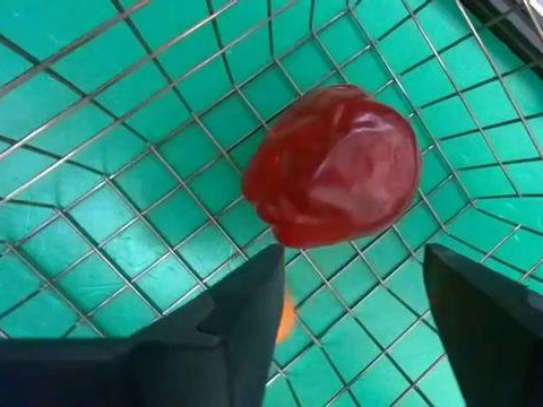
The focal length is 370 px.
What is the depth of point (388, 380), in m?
0.252
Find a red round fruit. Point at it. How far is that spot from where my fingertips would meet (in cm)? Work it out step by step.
Where the fingertips would meet: pixel (363, 264), depth ≈ 10.9 cm
Red round fruit: pixel (333, 167), depth ≈ 15.4 cm
Ahead = object depth - fingertip depth = 15.4 - 10.9 = 4.5 cm
Right of the fingertips ≈ -0.8 cm
Down from the fingertips ≈ -3.3 cm
Distance = sqrt(ahead^2 + right^2 + down^2) = sqrt(4.5^2 + (-0.8)^2 + (-3.3)^2) = 5.6 cm
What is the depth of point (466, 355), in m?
0.081
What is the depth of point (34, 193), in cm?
18.8
